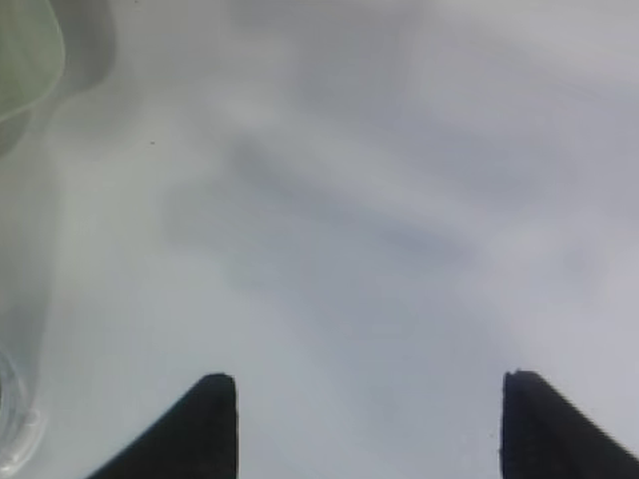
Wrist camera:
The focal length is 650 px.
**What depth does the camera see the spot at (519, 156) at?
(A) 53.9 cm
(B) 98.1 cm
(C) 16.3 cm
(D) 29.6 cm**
(D) 29.6 cm

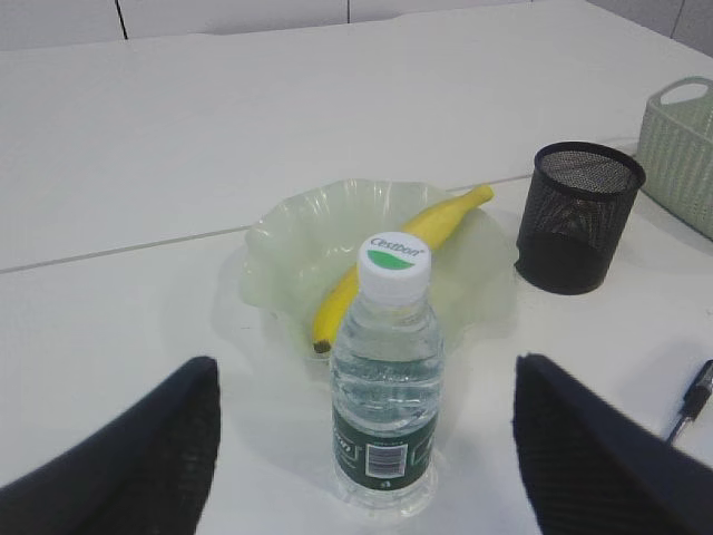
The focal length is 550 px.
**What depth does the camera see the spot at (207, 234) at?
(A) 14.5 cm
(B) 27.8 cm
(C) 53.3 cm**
(C) 53.3 cm

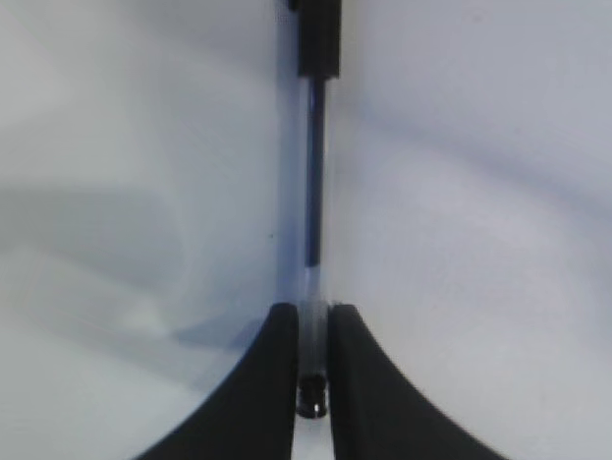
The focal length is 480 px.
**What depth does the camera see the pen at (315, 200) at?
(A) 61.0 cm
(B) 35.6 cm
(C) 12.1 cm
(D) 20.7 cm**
(C) 12.1 cm

